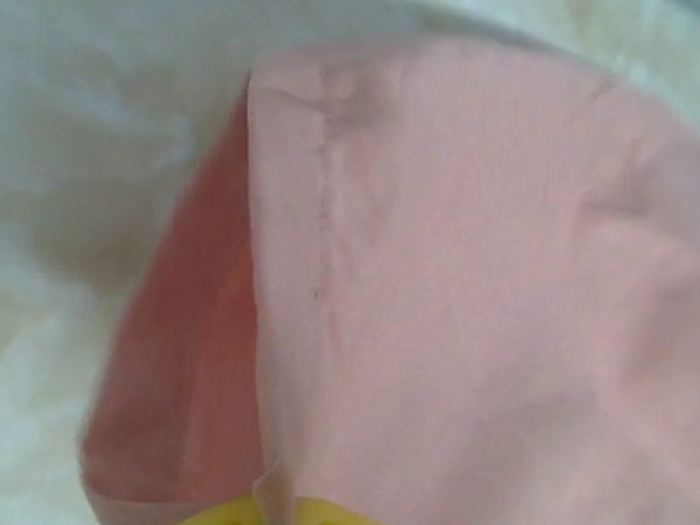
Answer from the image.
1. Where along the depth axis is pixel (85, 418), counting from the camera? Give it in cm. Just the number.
18.7
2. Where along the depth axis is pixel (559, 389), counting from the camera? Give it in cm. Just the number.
27.5
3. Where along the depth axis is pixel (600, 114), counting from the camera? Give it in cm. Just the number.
32.3
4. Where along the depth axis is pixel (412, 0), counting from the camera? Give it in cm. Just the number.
29.0
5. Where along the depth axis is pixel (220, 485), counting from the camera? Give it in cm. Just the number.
19.8
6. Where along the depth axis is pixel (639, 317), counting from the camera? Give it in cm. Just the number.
30.2
